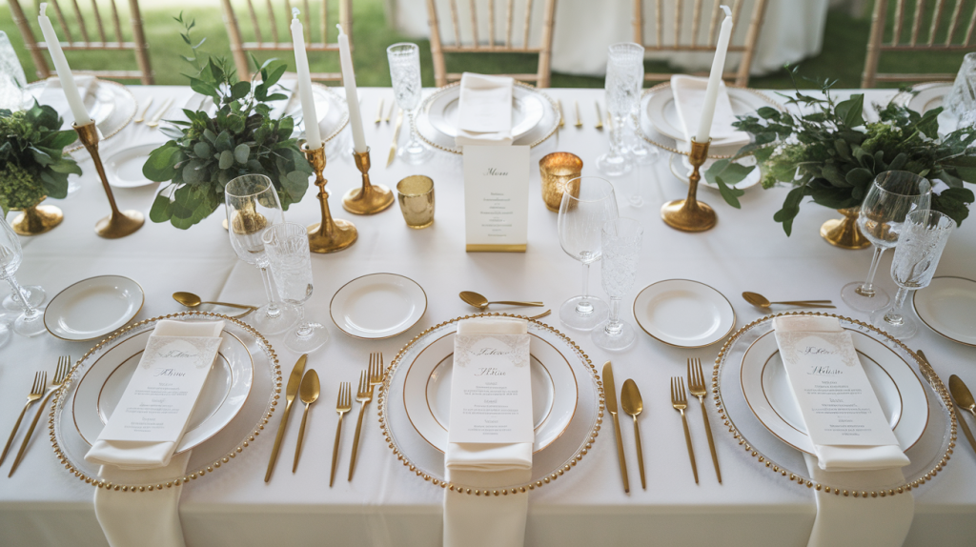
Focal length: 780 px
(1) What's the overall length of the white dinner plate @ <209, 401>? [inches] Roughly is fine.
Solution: around 10 inches
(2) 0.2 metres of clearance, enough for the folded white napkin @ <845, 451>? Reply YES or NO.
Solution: YES
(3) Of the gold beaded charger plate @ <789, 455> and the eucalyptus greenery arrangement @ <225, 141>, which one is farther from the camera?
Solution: The eucalyptus greenery arrangement is deeper.
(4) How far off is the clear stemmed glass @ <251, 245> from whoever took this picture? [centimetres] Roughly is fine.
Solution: Around 118 centimetres.
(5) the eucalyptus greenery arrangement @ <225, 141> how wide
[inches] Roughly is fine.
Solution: Around 12 inches across.
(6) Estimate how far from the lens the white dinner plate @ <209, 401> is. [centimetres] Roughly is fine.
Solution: 107 centimetres.
